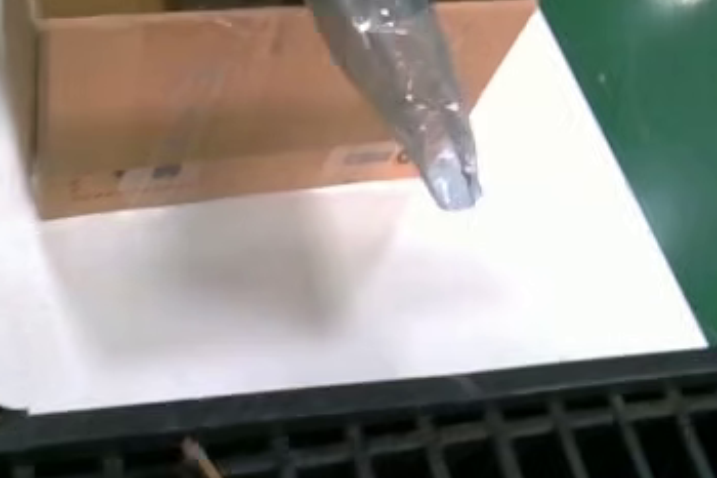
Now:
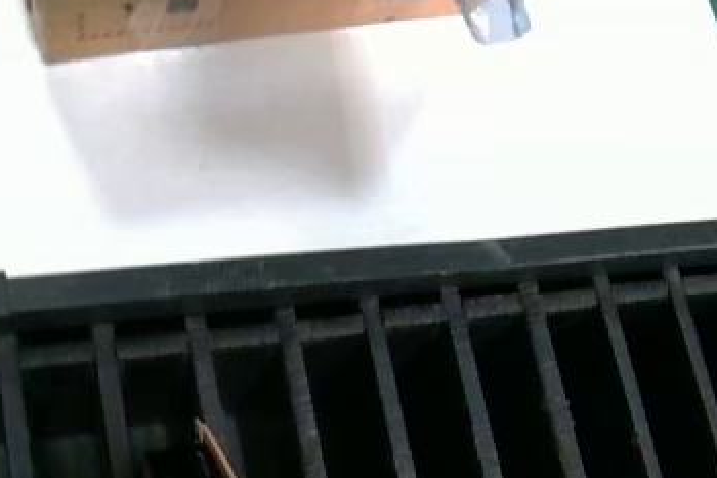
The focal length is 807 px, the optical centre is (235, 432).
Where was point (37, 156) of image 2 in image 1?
[34, 302]
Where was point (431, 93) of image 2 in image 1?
[388, 244]
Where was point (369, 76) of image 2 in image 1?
[333, 231]
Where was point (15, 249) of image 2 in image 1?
[13, 387]
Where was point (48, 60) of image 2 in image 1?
[44, 217]
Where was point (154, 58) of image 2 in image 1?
[141, 215]
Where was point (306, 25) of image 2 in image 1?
[275, 187]
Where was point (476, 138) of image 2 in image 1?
[430, 283]
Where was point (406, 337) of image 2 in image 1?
[388, 462]
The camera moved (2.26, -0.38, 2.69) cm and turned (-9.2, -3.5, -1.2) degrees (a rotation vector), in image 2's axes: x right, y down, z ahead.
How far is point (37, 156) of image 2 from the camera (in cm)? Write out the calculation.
Same point in image 1: (34, 302)
Lens distortion: small
Corrected for the turn = (34, 302) rotated by (9.2, 3.5, 1.2) degrees = (83, 163)
Shift in x = 83 - 37 = 46 px
Pixels from centre = 83 - 235 = -152 px
Depth = (focal length × move right - pixels from centre × move ahead) / shift = (807 × 2.26 - (-152) × 2.69) / 46 = (1823.82 - (-408.88)) / 46 = 2232.7 / 46 = 48.5 cm
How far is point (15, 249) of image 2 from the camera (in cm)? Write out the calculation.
Same point in image 1: (13, 387)
Lens distortion: small
Corrected for the turn = (13, 387) rotated by (9.2, 3.5, 1.2) degrees = (63, 252)
Shift in x = 63 - 15 = 48 px
Pixels from centre = 63 - 235 = -172 px
Depth = (focal length × move right - pixels from centre × move ahead) / shift = (807 × 2.26 - (-172) × 2.69) / 48 = (1823.82 - (-462.68)) / 48 = 2286.5 / 48 = 47.6 cm
